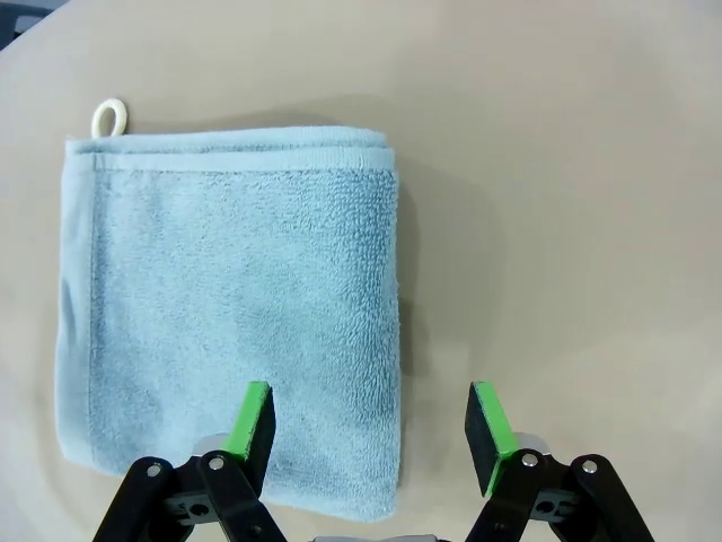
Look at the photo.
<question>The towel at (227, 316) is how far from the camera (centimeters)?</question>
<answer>16.7 centimeters</answer>
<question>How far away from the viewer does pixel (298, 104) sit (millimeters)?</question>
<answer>162 millimeters</answer>
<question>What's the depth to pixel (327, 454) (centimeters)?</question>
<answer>16.8 centimeters</answer>
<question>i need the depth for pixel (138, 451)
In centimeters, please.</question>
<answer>17.4 centimeters</answer>
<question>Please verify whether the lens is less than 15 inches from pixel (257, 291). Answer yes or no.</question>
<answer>Yes</answer>
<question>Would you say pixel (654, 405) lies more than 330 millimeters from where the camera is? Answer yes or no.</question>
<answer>No</answer>
